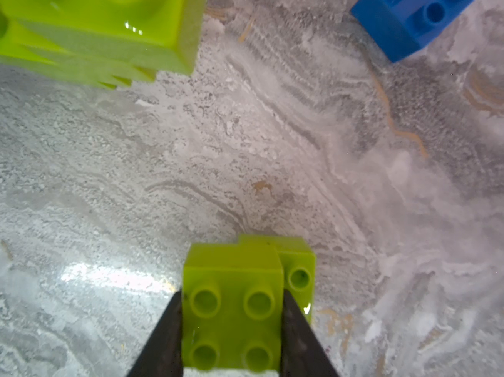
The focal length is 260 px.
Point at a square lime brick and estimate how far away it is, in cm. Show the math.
Position in the image: (233, 275)
Endpoints: (182, 305), (282, 308)
Apparent size = √((282 − 182)² + (308 − 305)²) = 100 px
Actual size ≈ 3.2 cm
Depth = focal length × actual size ÷ apparent size = 260 × 3.2 ÷ 100 = 8.3 cm
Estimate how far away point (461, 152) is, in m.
0.124
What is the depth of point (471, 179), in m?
0.125
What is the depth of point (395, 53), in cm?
11.7
